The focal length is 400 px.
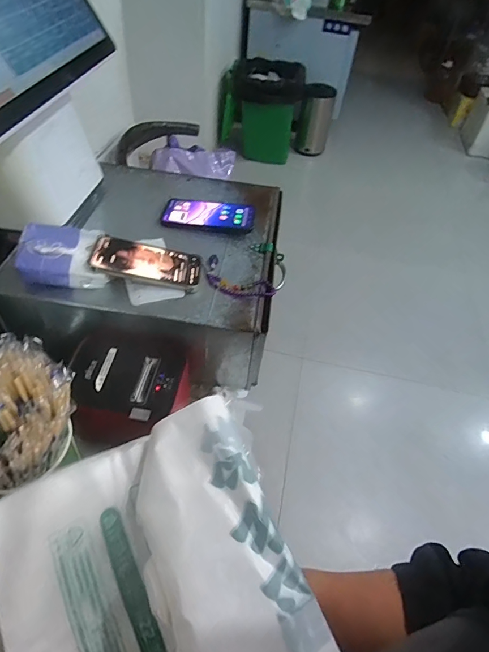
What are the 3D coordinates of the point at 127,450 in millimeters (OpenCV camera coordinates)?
(-112, 119, 386)

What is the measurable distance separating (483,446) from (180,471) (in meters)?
1.54

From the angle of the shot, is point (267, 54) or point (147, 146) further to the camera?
point (267, 54)

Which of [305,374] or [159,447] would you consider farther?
[305,374]

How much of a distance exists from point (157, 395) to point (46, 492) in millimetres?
202

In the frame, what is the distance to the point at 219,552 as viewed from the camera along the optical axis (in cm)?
33.1

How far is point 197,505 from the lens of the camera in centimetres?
34.8

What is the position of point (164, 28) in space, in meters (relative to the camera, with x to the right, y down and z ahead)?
(-0.376, -1.407, 1.912)

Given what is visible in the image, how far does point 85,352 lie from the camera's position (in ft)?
1.87

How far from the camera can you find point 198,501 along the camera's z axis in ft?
1.15

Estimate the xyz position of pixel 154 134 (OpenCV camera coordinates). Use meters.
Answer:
(-0.317, -0.670, 1.418)

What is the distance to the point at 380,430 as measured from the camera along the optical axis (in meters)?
1.52

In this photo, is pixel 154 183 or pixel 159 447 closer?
pixel 159 447

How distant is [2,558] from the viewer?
0.31m

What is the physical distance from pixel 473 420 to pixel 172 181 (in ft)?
4.75

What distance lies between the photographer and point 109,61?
126.5 cm

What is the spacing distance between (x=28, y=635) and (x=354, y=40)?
2.91 m

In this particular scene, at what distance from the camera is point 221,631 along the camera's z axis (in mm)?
306

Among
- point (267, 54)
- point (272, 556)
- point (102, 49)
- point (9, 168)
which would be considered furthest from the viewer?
point (267, 54)

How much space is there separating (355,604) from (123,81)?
151.5 cm

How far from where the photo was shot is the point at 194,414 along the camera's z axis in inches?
14.76

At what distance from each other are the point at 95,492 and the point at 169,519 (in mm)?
74

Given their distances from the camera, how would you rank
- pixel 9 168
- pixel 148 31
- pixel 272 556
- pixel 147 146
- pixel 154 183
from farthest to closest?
pixel 148 31 > pixel 147 146 > pixel 154 183 > pixel 9 168 > pixel 272 556
